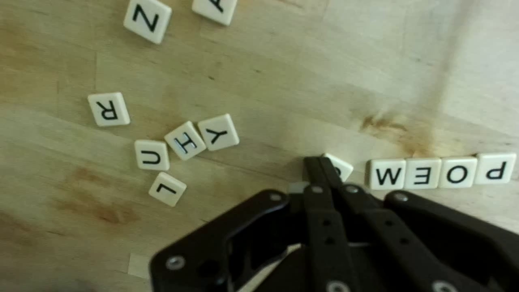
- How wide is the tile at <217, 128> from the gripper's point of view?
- 0.8 inches
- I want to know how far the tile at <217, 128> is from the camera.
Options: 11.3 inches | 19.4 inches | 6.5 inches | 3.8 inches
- 6.5 inches
